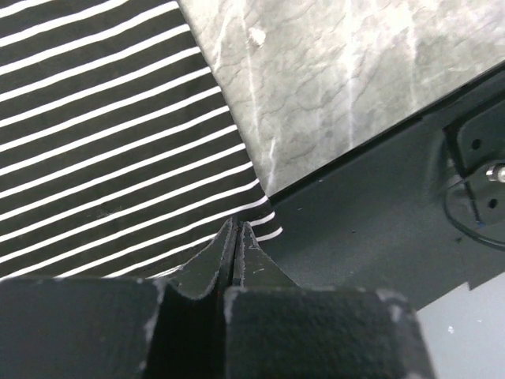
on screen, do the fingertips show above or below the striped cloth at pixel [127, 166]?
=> below
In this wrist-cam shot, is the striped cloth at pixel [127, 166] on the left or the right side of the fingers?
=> left
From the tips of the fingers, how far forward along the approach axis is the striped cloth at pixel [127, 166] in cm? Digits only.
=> 2.4
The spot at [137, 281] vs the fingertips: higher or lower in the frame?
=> lower
